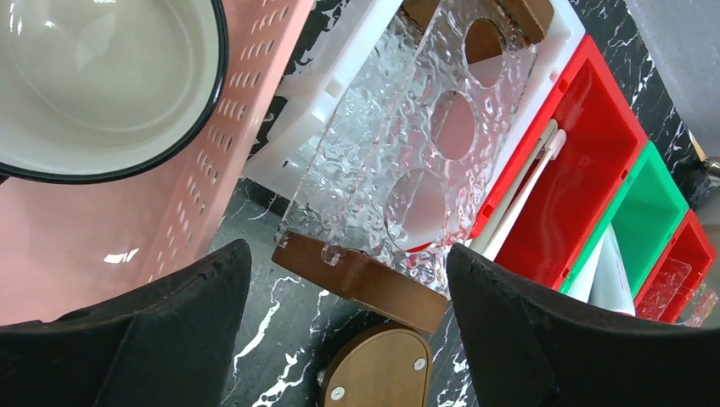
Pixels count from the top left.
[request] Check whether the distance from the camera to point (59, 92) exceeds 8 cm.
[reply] yes
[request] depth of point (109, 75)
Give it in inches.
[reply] 7.2 in or so.
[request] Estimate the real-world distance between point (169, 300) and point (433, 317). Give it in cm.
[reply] Around 11.6 cm.
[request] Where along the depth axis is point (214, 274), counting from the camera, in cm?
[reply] 10.9 cm or so.
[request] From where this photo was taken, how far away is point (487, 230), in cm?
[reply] Point (487, 230) sits about 27.7 cm away.
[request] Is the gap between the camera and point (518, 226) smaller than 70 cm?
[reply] yes
